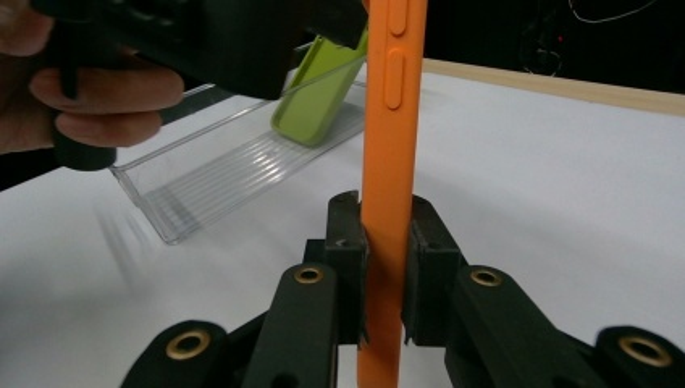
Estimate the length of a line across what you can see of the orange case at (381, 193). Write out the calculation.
Physical size: about 1.1 cm
Endpoints: (362, 193), (410, 194)
Size in the image = sqrt((410 - 362)^2 + (194 - 193)^2) = 48 px
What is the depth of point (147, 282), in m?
0.24
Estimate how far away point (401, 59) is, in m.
0.07
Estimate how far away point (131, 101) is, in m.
0.15
